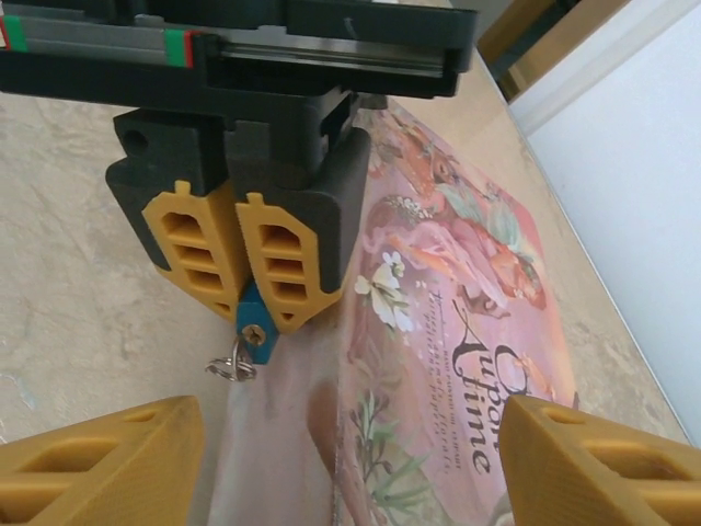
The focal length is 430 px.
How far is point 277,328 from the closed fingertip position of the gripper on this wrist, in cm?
5.7

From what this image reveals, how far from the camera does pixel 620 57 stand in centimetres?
57.8

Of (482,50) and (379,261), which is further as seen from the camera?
(482,50)

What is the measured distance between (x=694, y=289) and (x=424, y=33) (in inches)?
24.51

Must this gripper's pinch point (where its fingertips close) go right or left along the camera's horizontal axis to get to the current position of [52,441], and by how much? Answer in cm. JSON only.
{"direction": "left", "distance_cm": 5.0}

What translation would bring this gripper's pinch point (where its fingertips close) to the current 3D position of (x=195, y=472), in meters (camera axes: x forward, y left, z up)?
(0.001, 0.034, -0.013)

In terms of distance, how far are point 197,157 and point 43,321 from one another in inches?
5.97

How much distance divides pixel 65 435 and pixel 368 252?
0.146 m

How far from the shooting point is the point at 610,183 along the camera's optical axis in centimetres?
59.8

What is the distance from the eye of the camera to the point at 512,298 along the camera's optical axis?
0.252m

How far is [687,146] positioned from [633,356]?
0.271 m

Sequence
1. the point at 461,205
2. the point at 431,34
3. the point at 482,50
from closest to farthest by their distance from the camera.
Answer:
the point at 431,34, the point at 461,205, the point at 482,50

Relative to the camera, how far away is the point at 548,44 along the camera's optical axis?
25.87 inches

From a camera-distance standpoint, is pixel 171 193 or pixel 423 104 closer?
pixel 171 193

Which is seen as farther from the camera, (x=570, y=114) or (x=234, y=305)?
(x=570, y=114)

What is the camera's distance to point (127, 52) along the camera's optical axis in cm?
8.1

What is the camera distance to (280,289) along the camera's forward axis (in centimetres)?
13.0

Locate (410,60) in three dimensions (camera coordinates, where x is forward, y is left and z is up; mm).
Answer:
(81, -12, 38)

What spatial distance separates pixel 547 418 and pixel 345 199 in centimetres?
6.1

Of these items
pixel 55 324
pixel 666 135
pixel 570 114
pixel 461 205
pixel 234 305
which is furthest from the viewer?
pixel 570 114

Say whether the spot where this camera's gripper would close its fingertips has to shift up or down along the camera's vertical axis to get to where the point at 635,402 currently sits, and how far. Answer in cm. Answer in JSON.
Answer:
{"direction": "down", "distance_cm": 11.3}

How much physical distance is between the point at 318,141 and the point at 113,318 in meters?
0.172

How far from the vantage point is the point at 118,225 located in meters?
0.232

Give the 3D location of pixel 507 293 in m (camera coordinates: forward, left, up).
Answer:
(0.252, -0.093, -0.019)

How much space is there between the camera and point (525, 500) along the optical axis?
0.273 feet

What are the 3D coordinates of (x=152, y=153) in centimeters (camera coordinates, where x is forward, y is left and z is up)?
(9.8, 4.5, 2.4)

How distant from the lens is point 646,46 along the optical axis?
0.554 metres
